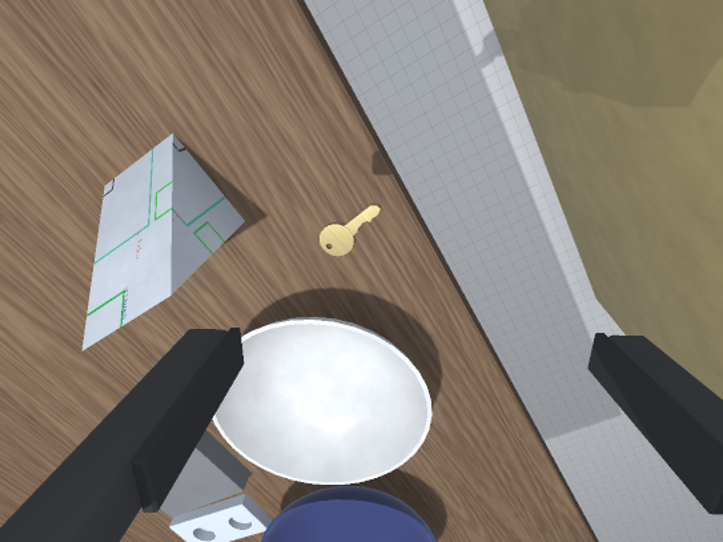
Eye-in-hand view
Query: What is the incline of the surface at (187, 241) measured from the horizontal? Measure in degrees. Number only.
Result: 90
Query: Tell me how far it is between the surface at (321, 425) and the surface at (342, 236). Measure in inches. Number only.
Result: 6.4
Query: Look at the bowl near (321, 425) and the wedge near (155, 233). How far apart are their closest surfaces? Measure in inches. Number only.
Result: 2.0
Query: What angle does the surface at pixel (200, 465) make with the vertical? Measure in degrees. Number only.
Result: 90
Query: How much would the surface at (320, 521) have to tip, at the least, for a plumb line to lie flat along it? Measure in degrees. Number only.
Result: 89
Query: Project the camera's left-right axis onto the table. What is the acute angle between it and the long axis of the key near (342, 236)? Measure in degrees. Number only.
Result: 32
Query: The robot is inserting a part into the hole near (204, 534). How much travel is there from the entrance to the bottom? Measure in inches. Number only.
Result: 0.4
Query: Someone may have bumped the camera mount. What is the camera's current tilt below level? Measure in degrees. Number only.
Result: 62
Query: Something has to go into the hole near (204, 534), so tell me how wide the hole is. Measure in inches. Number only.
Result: 0.9
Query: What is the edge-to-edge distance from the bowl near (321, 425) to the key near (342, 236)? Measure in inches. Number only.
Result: 1.6
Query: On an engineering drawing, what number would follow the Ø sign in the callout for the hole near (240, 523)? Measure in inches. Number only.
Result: 0.9
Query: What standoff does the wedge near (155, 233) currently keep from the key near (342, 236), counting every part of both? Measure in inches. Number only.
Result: 1.9
